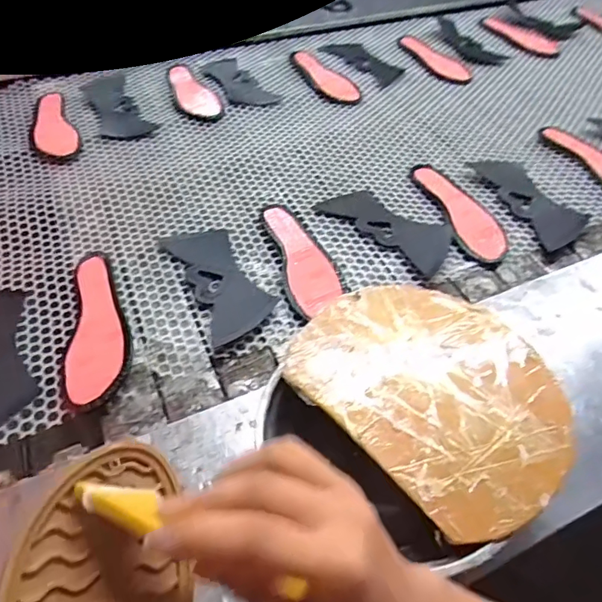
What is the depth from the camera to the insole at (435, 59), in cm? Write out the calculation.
Opposite edges: (398, 42), (470, 80)
Real size parallel to the image plane: about 18.6 cm
Size in the image = sqrt((470 - 398)^2 + (80 - 42)^2) = 81 px
Focal length: about 480 px
Distance = focal length * real size / size in the image = 480 * 18.6 / 81 = 110.2 cm
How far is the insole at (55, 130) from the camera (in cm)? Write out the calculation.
Opposite edges: (55, 92), (56, 159)
Real size parallel to the image plane: about 11.9 cm
Size in the image = sqrt((56 - 55)^2 + (159 - 92)^2) = 67 px
Distance = focal length * real size / size in the image = 480 * 11.9 / 67 = 85.3 cm
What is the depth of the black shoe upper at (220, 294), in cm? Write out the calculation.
Opposite edges: (175, 235), (232, 342)
Real size parallel to the image plane: about 16.0 cm
Size in the image = sqrt((232 - 175)^2 + (342 - 235)^2) = 121 px
Distance = focal length * real size / size in the image = 480 * 16.0 / 121 = 63.5 cm
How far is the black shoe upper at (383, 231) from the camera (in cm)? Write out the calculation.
Opposite edges: (318, 202), (436, 272)
Real size parallel to the image plane: about 20.0 cm
Size in the image = sqrt((436 - 318)^2 + (272 - 202)^2) = 137 px
Distance = focal length * real size / size in the image = 480 * 20.0 / 137 = 70.1 cm
